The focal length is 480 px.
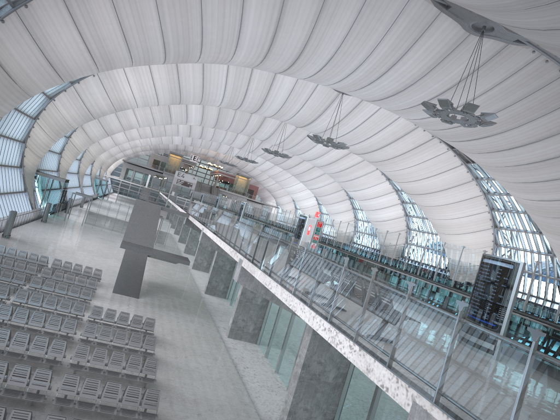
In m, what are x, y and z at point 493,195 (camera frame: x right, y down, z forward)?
(21.82, -1.48, 49.68)

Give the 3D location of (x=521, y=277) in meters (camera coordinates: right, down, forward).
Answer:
(4.47, 1.25, 8.98)

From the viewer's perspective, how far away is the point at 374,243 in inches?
794

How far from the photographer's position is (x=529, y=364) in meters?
3.90

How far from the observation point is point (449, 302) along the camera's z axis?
16.5 feet

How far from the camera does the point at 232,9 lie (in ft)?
85.6

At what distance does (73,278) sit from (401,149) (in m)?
36.0

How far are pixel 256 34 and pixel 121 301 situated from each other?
657 inches

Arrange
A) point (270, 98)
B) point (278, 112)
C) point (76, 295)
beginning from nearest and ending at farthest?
point (76, 295)
point (270, 98)
point (278, 112)

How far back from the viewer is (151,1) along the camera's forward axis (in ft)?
81.4

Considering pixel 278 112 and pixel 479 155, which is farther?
pixel 278 112

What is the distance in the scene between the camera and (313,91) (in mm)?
45033

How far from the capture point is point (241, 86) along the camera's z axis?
45071mm

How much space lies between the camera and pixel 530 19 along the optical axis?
67.1ft

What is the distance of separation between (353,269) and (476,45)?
2259cm

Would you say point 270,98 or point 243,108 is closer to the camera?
point 270,98

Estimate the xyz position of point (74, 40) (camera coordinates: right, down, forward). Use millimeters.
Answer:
(-10953, -9004, 25798)

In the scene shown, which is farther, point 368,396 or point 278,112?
point 278,112

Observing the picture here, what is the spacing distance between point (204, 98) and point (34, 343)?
119 ft

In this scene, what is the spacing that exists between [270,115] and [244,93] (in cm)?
591

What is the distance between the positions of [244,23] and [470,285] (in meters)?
19.7

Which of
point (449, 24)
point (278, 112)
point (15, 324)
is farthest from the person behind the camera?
point (278, 112)

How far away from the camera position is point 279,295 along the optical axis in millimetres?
10256
